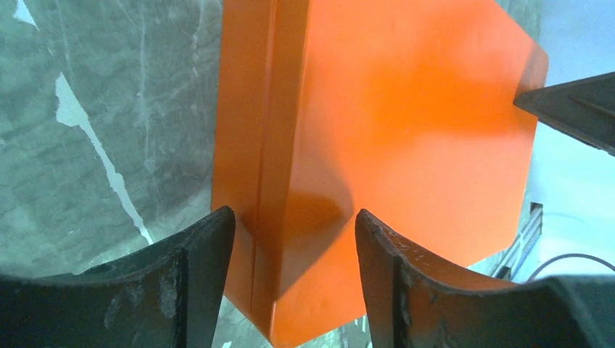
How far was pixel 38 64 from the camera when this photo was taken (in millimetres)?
123

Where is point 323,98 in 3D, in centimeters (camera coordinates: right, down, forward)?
(0.7, -3.2, 12.8)

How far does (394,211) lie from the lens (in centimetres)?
17.8

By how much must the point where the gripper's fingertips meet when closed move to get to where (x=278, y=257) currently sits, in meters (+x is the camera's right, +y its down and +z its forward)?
(-0.006, 0.016, -0.019)

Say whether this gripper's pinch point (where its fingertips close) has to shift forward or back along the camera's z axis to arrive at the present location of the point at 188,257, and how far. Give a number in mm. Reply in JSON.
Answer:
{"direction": "back", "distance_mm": 57}

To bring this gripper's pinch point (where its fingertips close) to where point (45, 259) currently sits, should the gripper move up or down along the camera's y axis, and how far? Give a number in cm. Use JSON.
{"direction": "down", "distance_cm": 1.9}

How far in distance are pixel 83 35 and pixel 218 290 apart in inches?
4.74

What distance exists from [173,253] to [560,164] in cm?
72.1

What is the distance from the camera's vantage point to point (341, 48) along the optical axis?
0.13 metres

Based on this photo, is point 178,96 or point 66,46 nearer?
point 66,46

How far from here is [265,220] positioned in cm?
13.6

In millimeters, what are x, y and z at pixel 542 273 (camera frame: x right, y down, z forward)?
(542, 224, 710)

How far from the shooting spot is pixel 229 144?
0.16 m

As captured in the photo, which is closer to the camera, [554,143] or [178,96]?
[178,96]

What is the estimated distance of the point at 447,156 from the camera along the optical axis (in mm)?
208

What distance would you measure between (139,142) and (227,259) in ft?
0.23

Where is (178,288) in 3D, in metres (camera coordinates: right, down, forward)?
(-0.035, 0.031, 0.086)

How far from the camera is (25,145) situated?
12.4 centimetres

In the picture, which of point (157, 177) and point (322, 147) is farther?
point (157, 177)

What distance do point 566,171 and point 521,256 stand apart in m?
0.18

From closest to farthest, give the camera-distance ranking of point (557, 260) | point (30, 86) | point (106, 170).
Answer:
point (30, 86)
point (106, 170)
point (557, 260)

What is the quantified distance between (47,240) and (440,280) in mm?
156

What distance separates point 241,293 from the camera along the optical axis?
0.15m

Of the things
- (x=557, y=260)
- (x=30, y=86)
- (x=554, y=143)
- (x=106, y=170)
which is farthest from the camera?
(x=557, y=260)

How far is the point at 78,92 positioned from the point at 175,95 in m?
0.04

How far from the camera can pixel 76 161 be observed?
0.445ft

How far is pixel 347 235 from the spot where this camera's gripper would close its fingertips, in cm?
2.9
